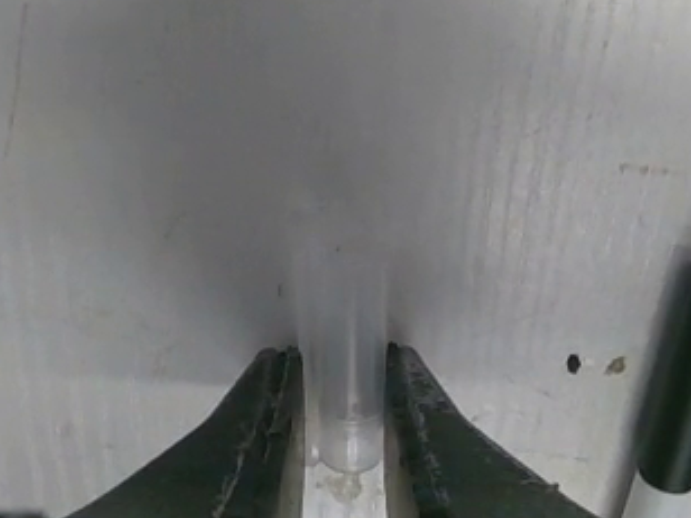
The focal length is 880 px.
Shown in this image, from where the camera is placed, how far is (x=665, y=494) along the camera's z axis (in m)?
0.152

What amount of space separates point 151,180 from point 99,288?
2.2 cm

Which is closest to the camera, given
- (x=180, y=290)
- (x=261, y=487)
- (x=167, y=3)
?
(x=261, y=487)

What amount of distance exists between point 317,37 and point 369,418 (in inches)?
2.65

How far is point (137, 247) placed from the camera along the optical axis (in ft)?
0.459

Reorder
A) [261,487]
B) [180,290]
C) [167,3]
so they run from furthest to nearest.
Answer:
1. [180,290]
2. [167,3]
3. [261,487]

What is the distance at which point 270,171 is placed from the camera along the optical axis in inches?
5.27

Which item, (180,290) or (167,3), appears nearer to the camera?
(167,3)

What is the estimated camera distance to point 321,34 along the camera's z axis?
124 millimetres

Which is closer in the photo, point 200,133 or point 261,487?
point 261,487

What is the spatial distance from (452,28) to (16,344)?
8.8 cm

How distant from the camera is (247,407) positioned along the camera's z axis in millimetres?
112

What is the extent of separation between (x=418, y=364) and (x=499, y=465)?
1.60 inches

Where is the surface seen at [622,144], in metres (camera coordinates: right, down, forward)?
(0.042, -0.017, 0.132)

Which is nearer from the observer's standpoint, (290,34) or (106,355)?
(290,34)

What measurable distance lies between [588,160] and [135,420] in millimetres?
89

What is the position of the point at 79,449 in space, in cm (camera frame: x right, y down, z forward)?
(-4.8, 3.5, 15.9)

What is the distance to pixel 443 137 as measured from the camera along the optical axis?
0.131 meters

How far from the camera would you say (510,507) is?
8.1 centimetres

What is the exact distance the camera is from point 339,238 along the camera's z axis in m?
0.139

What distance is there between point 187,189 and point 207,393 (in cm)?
3.9

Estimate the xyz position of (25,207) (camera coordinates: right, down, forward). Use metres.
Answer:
(-0.050, -0.008, 0.136)

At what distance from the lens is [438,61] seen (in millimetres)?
126
